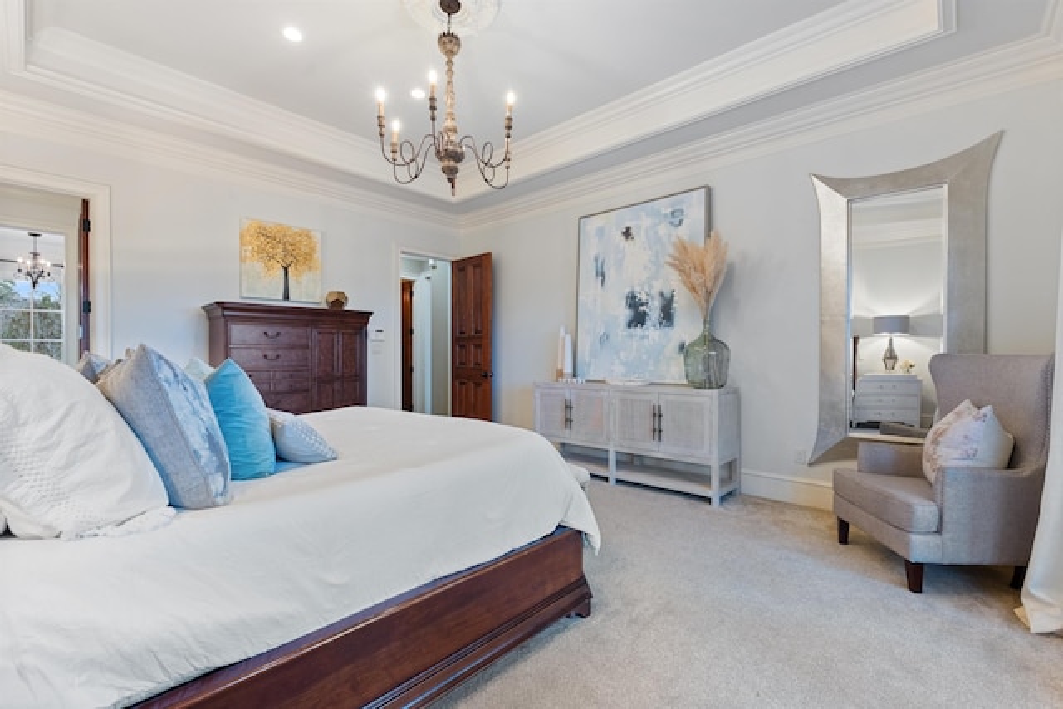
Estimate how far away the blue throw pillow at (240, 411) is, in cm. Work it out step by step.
Edges: (226, 359), (259, 478)
Physical size ~ 37.8 cm
Apparent size = sqrt((259 - 226)**2 + (478 - 359)**2) = 123 px
Focal length ~ 480 px
Depth = focal length * physical size / apparent size = 480 * 37.8 / 123 = 147.5 cm
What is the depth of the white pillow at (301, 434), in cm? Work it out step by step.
Edges: (267, 409), (337, 458)
Physical size ~ 28.6 cm
Apparent size = sqrt((337 - 267)**2 + (458 - 409)**2) = 85 px
Depth = focal length * physical size / apparent size = 480 * 28.6 / 85 = 161.5 cm
